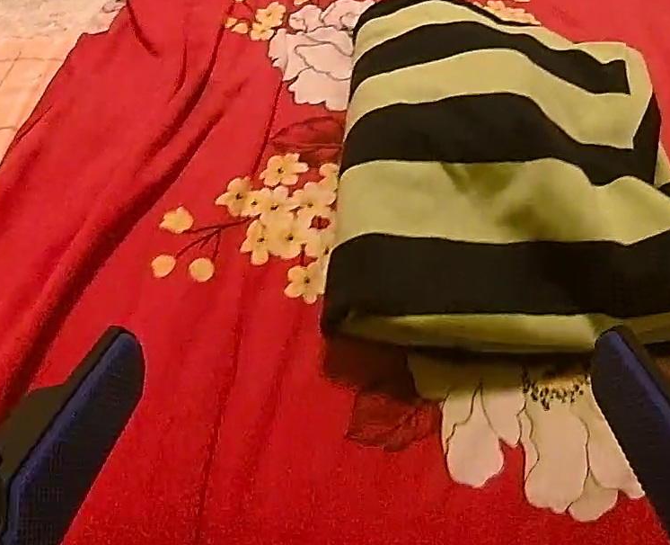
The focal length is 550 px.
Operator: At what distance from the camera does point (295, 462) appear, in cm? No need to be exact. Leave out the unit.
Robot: 24
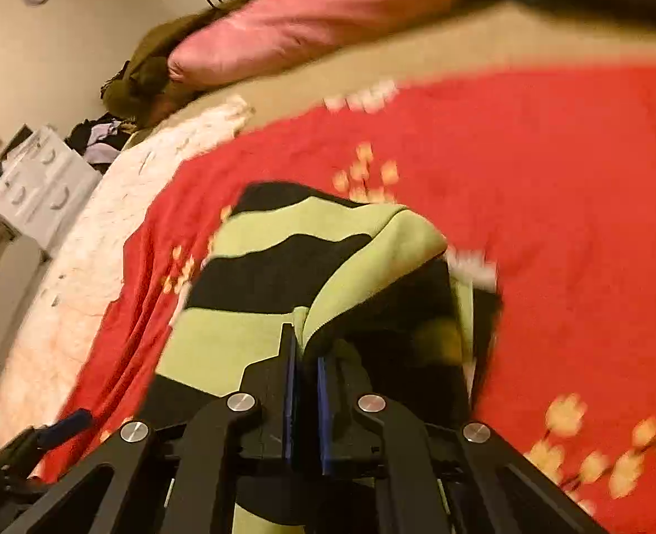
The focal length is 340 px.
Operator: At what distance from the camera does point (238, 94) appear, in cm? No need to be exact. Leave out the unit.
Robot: 71
